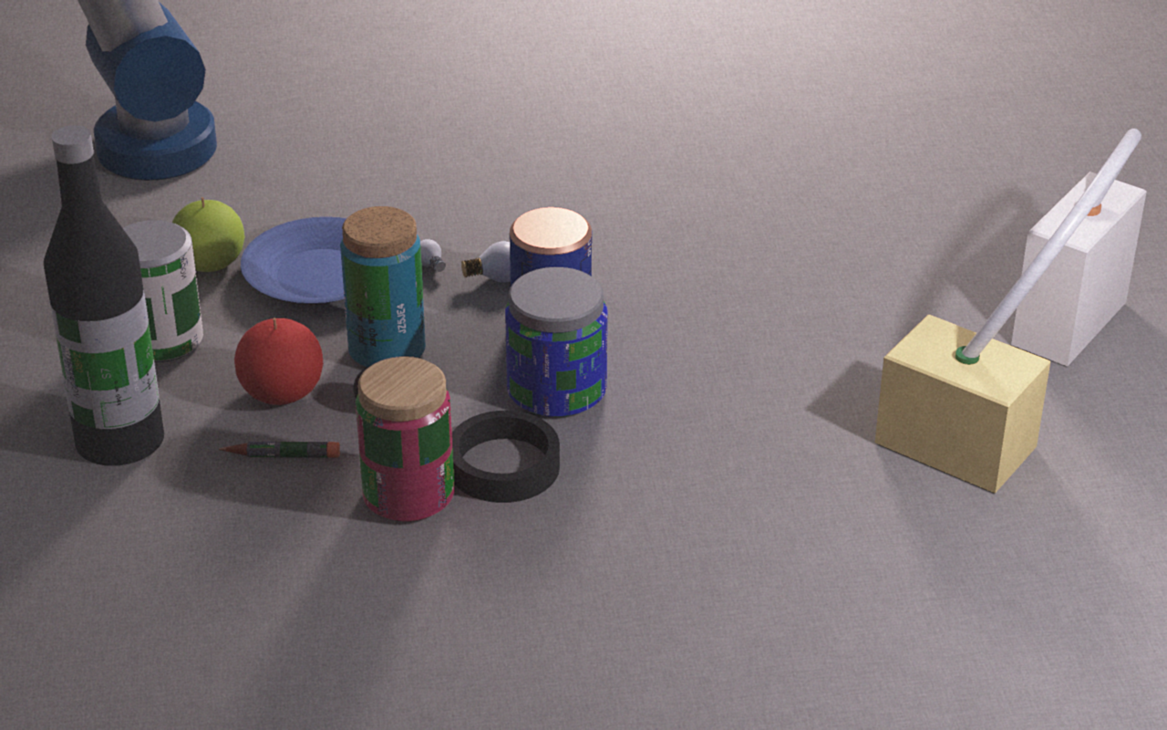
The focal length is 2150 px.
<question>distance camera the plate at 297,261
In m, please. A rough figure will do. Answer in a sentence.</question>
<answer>The plate at 297,261 sits about 2.1 m away.</answer>
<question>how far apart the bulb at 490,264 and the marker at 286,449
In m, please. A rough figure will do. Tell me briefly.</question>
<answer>Estimated: 0.3 m.</answer>
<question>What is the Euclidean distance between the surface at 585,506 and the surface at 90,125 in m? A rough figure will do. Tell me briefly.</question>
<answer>roughly 0.8 m</answer>
